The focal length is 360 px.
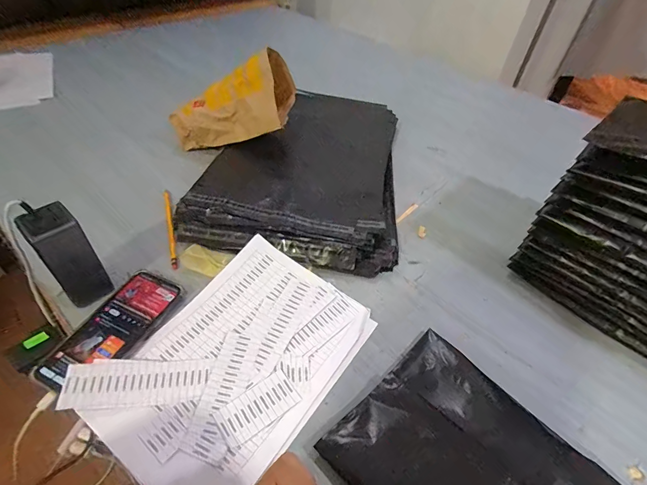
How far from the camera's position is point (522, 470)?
34.3 cm

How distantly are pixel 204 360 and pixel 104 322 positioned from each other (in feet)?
0.460

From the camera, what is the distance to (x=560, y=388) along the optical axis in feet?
1.417

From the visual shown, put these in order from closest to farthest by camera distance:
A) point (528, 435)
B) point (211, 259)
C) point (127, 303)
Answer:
point (528, 435), point (127, 303), point (211, 259)

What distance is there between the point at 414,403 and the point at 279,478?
0.653 ft

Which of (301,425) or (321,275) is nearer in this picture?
(301,425)

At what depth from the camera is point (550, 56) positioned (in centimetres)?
196.5

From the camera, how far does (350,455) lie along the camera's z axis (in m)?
0.356

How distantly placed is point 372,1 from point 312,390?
1712 millimetres

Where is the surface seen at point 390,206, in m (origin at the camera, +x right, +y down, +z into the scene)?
(0.119, -0.064, 0.636)

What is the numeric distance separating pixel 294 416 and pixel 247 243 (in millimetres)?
250

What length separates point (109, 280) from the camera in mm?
525

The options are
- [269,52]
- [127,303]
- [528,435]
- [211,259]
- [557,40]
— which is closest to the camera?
[528,435]

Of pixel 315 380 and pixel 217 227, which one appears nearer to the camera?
pixel 315 380

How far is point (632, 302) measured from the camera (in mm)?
462

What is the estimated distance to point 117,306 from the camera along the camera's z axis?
46.7cm

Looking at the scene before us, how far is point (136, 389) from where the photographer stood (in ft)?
1.303

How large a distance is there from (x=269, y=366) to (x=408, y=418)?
167 mm

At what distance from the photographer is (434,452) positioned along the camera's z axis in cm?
36.0

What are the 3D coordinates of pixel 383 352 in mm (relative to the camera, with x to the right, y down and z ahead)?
(76, 141, 458)

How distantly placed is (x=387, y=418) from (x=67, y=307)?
0.463 meters

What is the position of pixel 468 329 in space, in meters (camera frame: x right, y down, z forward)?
(0.198, 0.119, 0.488)

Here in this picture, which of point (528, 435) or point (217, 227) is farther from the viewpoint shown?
point (217, 227)
